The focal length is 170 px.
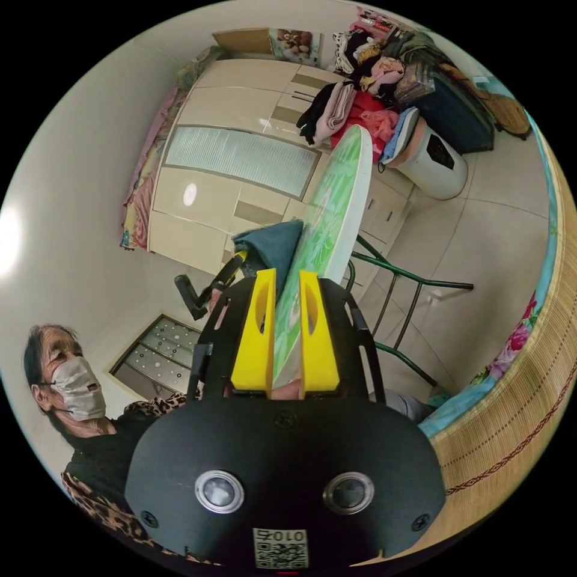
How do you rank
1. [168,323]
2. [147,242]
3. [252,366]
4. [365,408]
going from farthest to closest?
[168,323]
[147,242]
[252,366]
[365,408]

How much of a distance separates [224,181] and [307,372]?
1.84 m

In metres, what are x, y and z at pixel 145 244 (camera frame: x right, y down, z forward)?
(-1.928, -0.659, 1.703)

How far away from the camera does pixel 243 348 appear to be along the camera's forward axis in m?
0.07

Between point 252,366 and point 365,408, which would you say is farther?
point 252,366

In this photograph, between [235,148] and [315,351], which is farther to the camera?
[235,148]

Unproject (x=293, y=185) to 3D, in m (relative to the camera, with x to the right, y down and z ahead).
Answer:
(0.036, -1.004, 1.369)

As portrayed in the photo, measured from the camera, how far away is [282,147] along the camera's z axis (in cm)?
119.0

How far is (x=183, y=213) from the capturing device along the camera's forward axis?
1530mm

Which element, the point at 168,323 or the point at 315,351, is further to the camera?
the point at 168,323

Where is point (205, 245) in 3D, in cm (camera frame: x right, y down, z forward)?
(-95.1, -54.7, 171.0)

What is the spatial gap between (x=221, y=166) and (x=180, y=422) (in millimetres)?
1898

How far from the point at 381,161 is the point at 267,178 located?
1004 millimetres

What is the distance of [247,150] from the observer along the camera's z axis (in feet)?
3.96

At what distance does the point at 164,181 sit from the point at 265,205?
125.2cm

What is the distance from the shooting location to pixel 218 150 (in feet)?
3.92

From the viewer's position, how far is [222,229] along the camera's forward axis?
1616mm

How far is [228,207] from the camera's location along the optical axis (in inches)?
58.98

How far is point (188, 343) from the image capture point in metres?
2.65

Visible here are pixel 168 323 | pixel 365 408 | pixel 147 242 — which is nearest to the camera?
pixel 365 408

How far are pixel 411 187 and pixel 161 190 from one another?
2.75 m

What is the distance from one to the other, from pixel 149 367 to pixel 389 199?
3.92m

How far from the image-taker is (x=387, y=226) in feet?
5.05
